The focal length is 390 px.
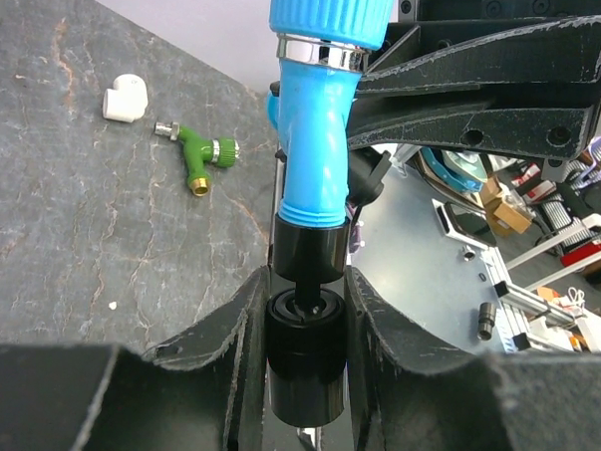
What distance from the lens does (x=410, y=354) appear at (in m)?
0.068

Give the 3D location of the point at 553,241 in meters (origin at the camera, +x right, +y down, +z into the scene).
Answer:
(0.927, 0.058, 1.389)

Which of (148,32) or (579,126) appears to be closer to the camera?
(579,126)

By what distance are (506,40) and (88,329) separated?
0.352m

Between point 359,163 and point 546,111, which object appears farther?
point 359,163

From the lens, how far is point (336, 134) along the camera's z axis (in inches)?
4.55

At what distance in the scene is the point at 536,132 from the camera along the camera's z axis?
15.2 centimetres

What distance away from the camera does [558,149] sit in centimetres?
15.2

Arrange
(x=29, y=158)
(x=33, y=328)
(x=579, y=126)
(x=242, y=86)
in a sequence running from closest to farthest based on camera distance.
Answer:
(x=579, y=126)
(x=33, y=328)
(x=29, y=158)
(x=242, y=86)

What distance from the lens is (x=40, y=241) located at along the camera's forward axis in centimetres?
34.9

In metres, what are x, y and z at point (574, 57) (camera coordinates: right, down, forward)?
(0.097, -0.060, 0.134)

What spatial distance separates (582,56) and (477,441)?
0.499 feet

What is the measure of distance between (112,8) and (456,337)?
2.485ft

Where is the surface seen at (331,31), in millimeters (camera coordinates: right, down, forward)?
(9, -54, 108)

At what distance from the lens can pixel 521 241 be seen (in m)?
3.150

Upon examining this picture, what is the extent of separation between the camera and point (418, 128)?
0.159 m

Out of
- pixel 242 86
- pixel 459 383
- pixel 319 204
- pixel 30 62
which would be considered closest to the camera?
pixel 459 383

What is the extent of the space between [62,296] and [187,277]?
4.50 inches

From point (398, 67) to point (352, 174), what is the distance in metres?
0.305

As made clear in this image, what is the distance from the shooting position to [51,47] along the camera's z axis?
48.6cm

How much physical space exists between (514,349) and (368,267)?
337 millimetres

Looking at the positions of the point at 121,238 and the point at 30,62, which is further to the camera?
the point at 30,62

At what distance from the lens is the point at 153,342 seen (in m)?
0.353
